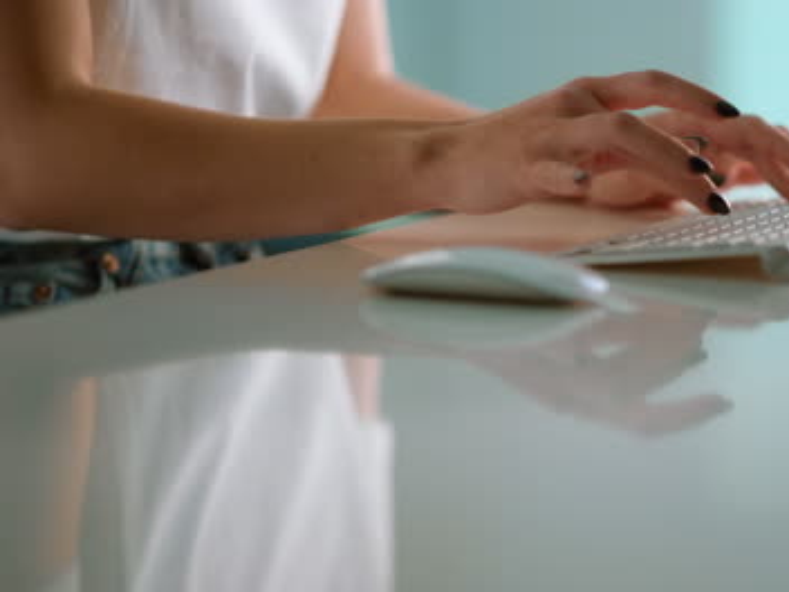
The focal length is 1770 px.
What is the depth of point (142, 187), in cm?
98.6
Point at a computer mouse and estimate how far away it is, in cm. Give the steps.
Position in the image: (489, 276)
Opposite edges: (366, 270), (608, 285)
Span in the image = sqrt((608 - 366)**2 + (285 - 270)**2) = 242 px
Actual span ~ 10.9 cm
Depth = focal length * actual span / span in the image = 1770 * 10.9 / 242 = 79.7 cm
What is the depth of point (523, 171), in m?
0.931
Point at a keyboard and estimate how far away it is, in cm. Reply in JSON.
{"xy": [783, 234], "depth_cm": 87.8}
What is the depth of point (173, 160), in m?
0.983
